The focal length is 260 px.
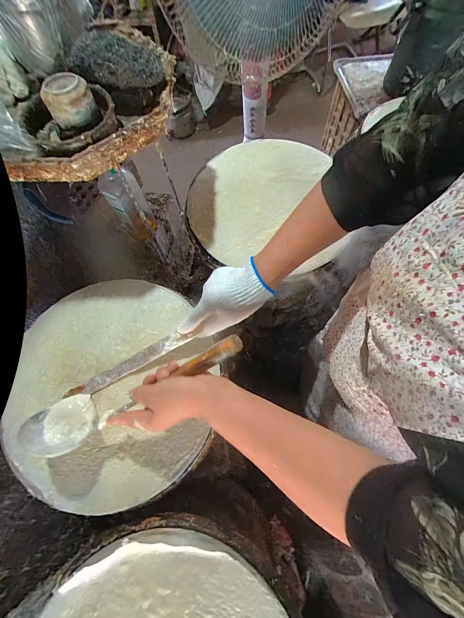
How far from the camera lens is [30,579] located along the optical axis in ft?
2.01

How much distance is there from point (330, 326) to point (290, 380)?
2.859 feet

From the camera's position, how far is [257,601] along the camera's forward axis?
13.84 inches

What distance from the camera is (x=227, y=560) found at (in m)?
0.37

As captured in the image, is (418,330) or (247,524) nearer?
(418,330)

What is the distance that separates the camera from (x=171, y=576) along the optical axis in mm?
362

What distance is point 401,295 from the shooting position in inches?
9.10

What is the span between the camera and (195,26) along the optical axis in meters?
0.55

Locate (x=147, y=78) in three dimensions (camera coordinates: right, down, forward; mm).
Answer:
(-138, -374, 416)

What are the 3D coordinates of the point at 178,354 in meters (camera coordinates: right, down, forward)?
(-0.097, 0.082, 0.463)

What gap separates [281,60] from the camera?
66.5 cm

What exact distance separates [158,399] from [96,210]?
608mm

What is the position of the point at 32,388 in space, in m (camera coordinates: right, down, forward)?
(-0.354, 0.141, 0.455)

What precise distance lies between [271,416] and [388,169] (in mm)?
303

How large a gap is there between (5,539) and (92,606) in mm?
355

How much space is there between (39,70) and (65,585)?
82.8 cm

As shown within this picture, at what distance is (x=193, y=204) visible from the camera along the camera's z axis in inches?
23.25

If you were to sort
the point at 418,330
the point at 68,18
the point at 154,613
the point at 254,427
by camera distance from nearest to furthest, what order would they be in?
1. the point at 418,330
2. the point at 254,427
3. the point at 154,613
4. the point at 68,18

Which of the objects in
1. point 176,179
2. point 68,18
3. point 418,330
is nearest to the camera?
point 418,330

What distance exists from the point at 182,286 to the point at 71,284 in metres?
0.37

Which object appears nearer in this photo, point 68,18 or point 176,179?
point 68,18

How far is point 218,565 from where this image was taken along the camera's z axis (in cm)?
36.5
